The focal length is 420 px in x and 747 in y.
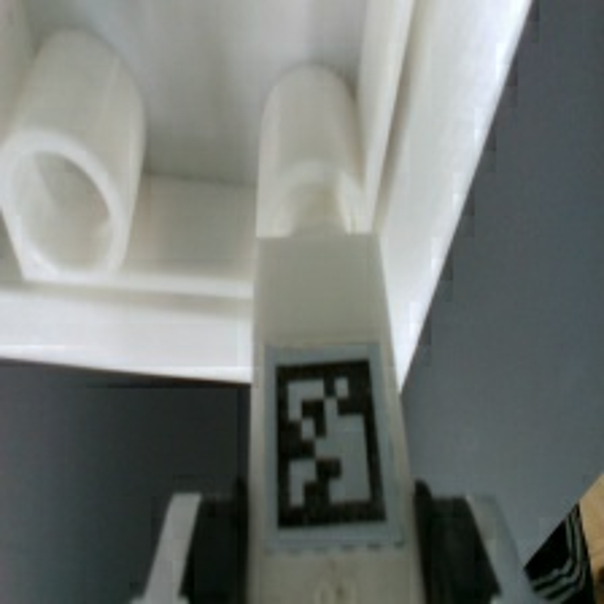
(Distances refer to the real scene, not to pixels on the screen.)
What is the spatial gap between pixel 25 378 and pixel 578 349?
25.4 centimetres

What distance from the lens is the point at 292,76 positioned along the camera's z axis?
0.426ft

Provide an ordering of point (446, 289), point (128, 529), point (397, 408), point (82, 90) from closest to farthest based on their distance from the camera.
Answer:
point (397, 408)
point (82, 90)
point (446, 289)
point (128, 529)

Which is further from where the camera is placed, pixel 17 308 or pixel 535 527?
pixel 535 527

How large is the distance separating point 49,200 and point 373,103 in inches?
3.77

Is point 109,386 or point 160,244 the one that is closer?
point 160,244

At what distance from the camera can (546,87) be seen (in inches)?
5.37

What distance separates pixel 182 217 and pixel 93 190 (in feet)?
0.090

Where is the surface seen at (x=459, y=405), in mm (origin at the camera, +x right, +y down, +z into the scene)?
(78, 31, 217)

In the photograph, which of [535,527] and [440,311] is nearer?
[440,311]

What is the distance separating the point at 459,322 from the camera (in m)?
0.188

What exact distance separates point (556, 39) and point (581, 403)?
13.2 centimetres

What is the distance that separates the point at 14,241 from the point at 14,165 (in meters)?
0.018

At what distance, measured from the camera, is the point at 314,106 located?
0.125 meters

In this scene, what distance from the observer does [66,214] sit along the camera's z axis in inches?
5.12

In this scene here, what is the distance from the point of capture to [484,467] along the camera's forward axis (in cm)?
24.4

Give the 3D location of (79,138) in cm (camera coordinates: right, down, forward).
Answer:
(-5.8, -2.3, 10.9)

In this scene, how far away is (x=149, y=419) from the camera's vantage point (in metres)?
0.212

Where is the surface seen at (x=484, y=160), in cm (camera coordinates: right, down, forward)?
(6.2, -2.7, 14.9)

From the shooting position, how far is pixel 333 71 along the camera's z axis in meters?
0.131

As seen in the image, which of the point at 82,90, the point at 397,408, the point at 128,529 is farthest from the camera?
the point at 128,529

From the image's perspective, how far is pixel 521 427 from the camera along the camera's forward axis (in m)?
0.227

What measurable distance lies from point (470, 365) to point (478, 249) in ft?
0.150
